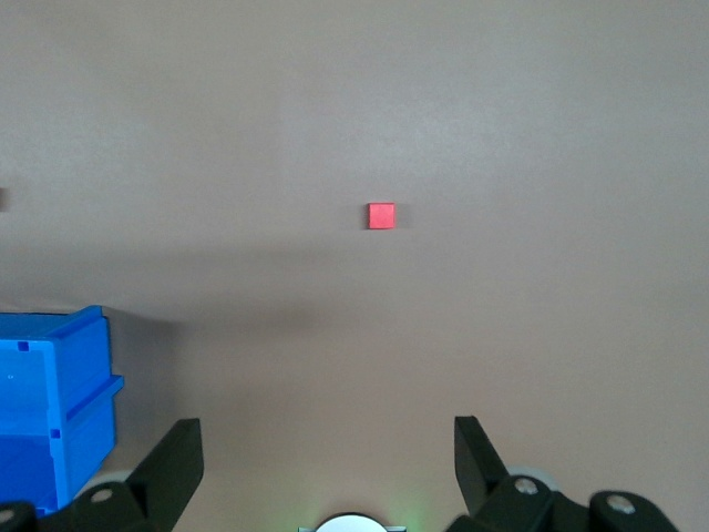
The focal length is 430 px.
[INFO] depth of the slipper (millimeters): Not found
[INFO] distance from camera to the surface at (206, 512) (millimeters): 742
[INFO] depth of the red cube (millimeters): 608
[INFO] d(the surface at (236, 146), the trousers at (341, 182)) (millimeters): Not in the image
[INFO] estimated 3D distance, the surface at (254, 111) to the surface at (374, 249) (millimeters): 263
